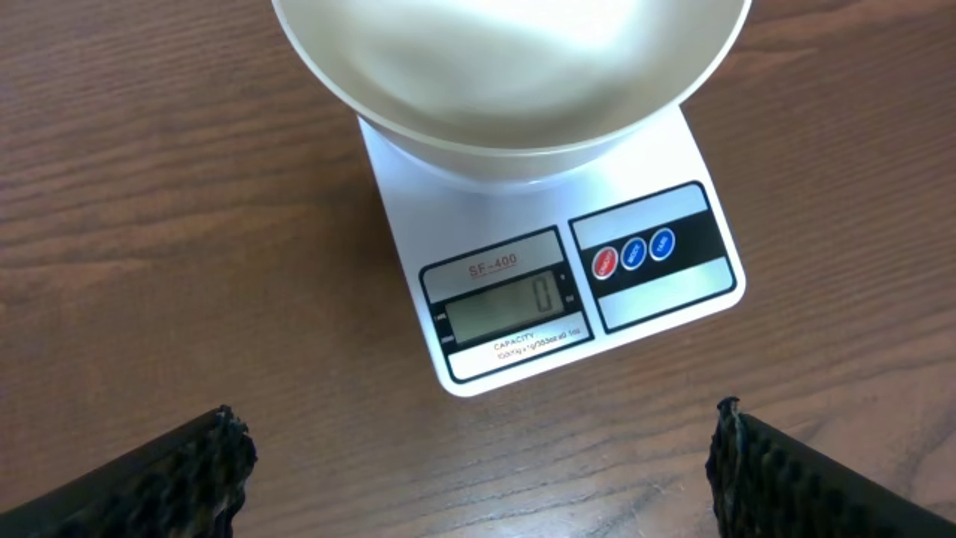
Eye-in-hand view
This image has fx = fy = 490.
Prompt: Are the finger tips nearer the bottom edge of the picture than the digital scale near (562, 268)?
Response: yes

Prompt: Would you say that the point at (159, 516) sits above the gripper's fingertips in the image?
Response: no

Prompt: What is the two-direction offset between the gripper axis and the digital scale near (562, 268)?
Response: right: 3.8 centimeters, then down: 2.6 centimeters

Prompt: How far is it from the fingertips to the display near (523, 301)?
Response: roughly 13.0 centimeters

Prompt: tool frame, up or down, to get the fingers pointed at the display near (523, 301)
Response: down

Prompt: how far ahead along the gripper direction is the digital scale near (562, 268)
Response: roughly 13.1 centimeters

